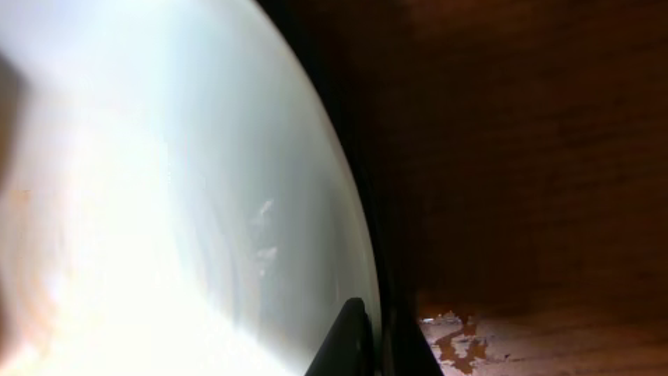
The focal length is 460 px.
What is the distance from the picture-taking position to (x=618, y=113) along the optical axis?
4.03 inches

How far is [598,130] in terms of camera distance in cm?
10.4

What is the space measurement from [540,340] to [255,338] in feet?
0.233

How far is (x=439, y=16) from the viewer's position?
0.364ft

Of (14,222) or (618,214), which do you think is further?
(14,222)

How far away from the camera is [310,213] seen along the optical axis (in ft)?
0.344

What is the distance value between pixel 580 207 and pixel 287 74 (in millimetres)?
77

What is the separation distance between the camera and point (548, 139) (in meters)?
0.107

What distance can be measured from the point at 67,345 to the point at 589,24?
6.29 inches

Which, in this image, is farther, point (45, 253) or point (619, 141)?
point (45, 253)

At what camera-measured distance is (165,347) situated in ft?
0.402

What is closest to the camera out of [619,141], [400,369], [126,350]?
[400,369]

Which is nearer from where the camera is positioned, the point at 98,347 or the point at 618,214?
the point at 618,214

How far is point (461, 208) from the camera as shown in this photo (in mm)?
113

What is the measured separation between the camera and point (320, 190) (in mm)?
103

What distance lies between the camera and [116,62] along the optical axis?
0.113m

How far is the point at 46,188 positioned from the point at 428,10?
11.0cm

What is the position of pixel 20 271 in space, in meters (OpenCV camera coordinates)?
(-0.086, 0.023, 0.132)

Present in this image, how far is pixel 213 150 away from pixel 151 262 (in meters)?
0.034

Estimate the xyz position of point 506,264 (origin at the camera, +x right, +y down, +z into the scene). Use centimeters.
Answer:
(4.4, 1.9, 11.2)

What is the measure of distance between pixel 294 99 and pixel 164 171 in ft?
0.126

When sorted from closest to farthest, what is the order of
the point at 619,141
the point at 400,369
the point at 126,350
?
the point at 400,369 < the point at 619,141 < the point at 126,350

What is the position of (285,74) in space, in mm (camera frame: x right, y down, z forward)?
(-10, -25, 101)
